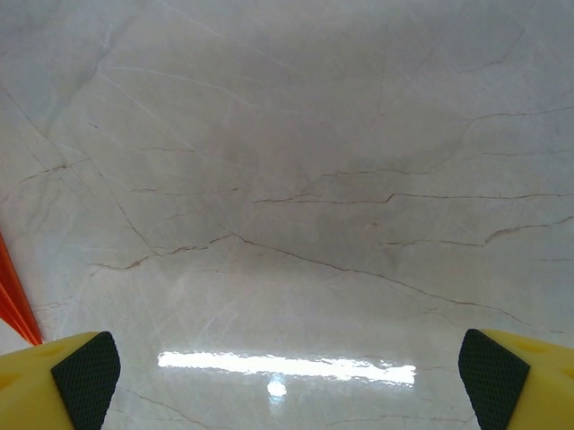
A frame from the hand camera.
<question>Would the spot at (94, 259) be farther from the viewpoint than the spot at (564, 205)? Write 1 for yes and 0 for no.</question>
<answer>1</answer>
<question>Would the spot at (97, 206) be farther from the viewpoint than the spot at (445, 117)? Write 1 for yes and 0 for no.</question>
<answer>1</answer>
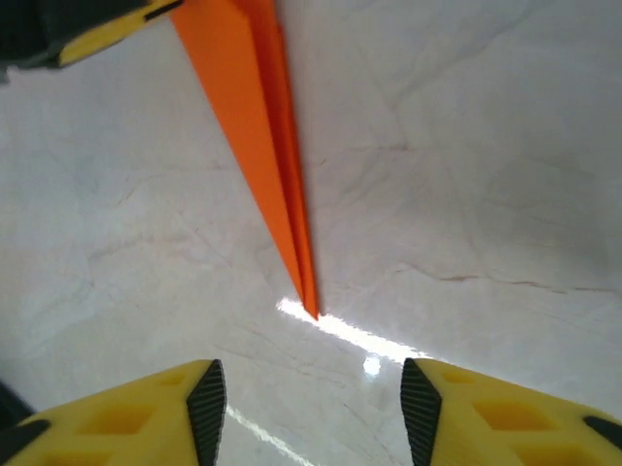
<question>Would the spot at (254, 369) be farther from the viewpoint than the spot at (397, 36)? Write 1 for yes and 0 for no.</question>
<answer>1</answer>
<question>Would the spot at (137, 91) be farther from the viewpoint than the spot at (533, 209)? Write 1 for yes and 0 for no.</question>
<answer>1</answer>
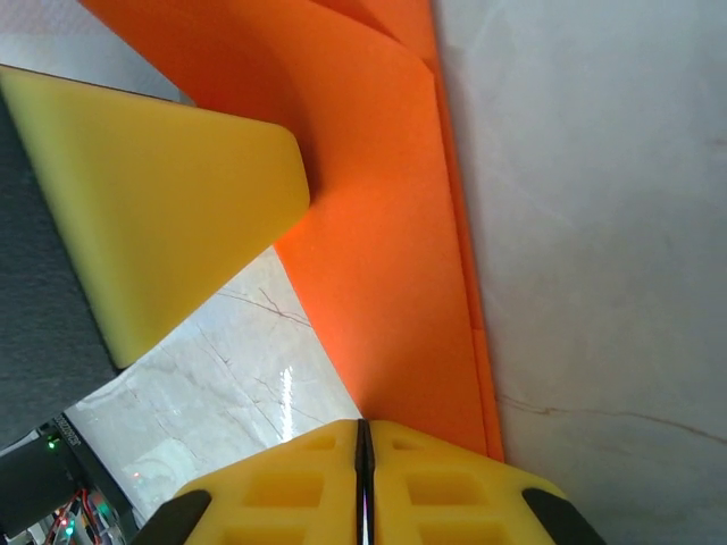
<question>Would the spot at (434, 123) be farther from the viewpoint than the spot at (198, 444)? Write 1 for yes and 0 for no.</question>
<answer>0</answer>
